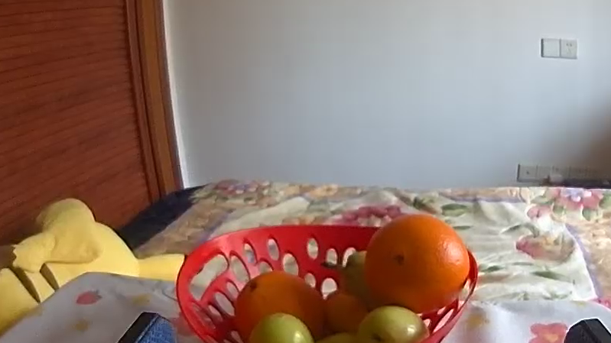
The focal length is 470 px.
### Someone facing the camera is told to glance toward the big orange at (x=417, y=263). With 12 o'clock straight ahead, should they glance nearer 3 o'clock or 9 o'clock?
A: 9 o'clock B: 3 o'clock
A

### If the camera were pointing due south, would the big orange at (x=417, y=263) be west or east of the yellow plush toy at (x=54, y=265)?
A: west B: east
A

### If a portrait-mode effect kept the foreground crisp and blurred the background, which of the yellow plush toy at (x=54, y=265) or the big orange at (x=417, y=263) would end up sharper?
A: the yellow plush toy B: the big orange
B

